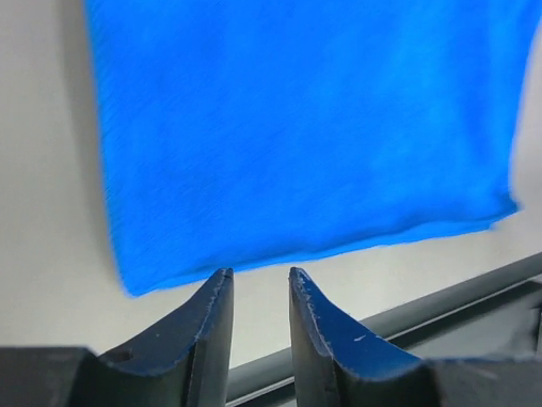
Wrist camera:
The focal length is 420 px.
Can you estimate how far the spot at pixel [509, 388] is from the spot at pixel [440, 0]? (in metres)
0.279 m
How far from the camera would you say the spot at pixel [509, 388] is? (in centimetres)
3.2 cm
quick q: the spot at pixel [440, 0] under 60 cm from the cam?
Yes
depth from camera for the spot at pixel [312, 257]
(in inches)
10.2 in
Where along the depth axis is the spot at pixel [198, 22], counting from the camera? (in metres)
0.197 m
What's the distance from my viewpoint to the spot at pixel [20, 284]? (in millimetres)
187 mm
